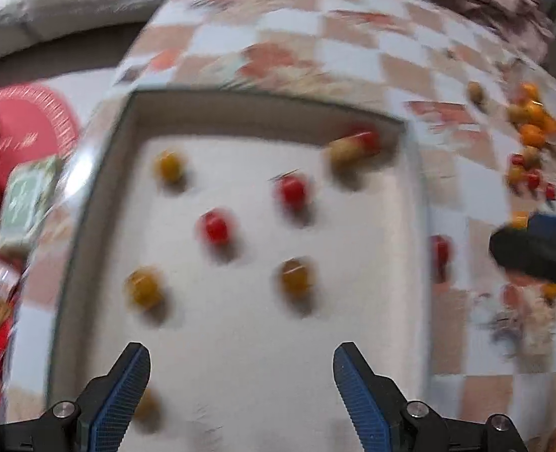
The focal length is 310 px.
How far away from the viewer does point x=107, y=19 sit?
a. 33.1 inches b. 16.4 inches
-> a. 33.1 inches
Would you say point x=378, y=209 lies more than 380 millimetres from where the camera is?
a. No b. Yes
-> a. No
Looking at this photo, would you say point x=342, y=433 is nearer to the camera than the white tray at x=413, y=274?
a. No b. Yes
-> b. Yes
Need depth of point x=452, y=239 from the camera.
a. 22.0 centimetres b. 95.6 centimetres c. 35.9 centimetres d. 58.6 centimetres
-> a. 22.0 centimetres
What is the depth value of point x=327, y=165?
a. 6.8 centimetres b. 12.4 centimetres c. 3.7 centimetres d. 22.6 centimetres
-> d. 22.6 centimetres
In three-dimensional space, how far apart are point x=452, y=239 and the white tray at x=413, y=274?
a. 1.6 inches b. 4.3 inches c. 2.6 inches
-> c. 2.6 inches
